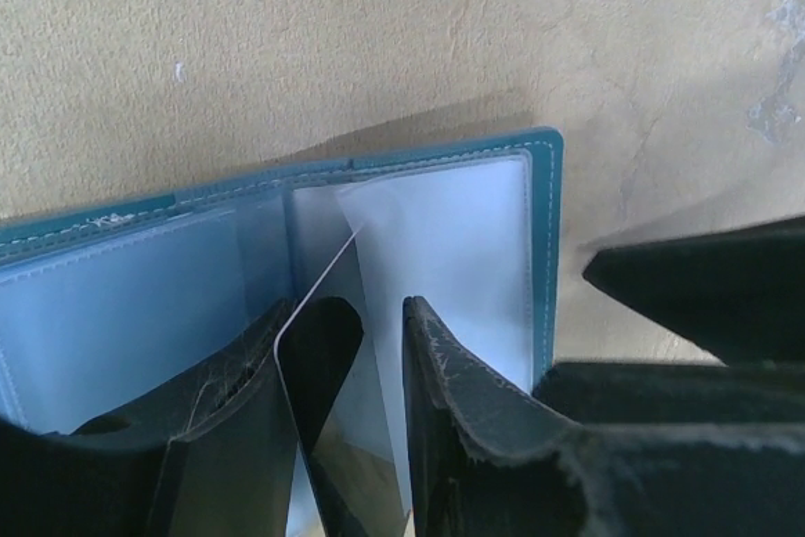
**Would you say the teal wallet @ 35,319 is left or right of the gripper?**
left

